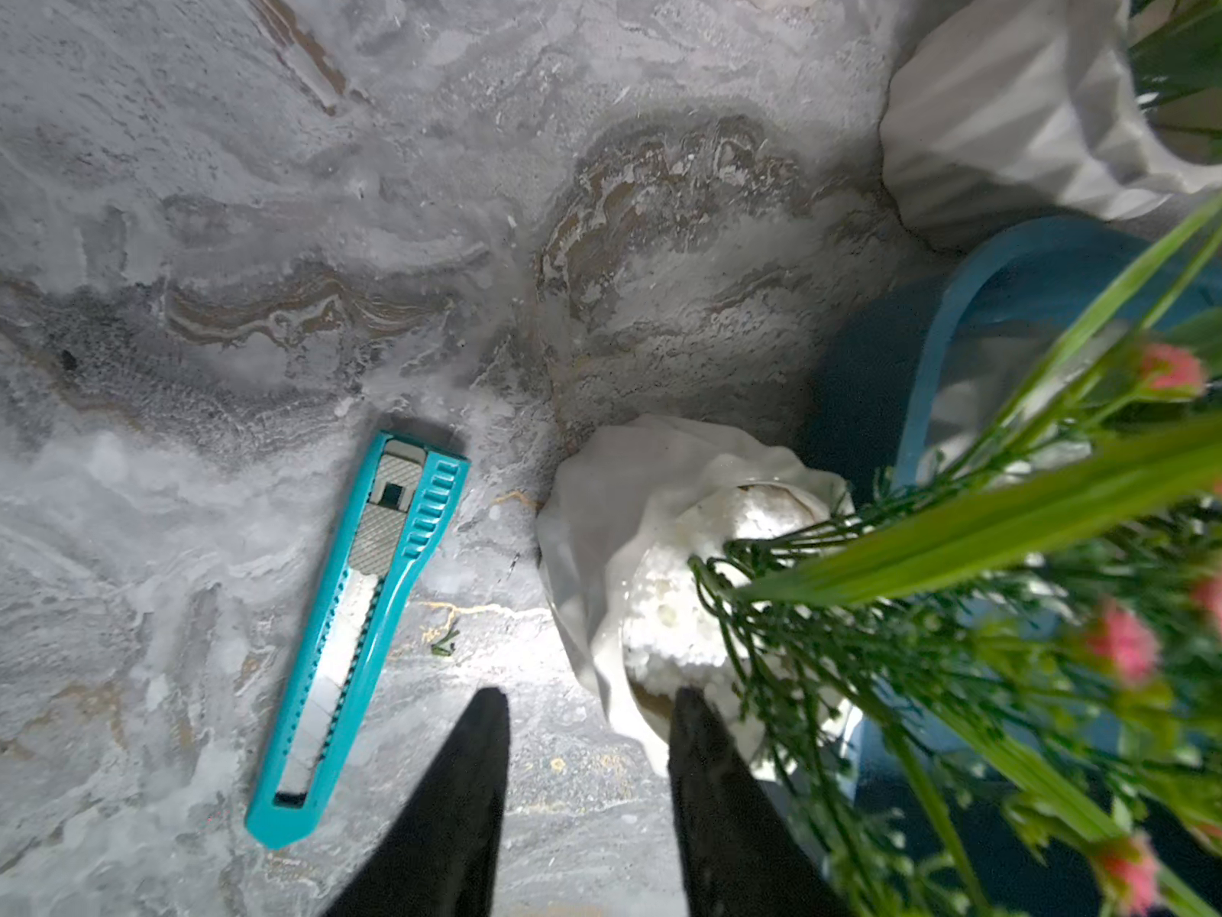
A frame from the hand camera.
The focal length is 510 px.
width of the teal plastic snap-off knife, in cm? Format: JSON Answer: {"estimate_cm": 2.8}
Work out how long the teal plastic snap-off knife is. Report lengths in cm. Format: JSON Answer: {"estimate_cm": 14.0}
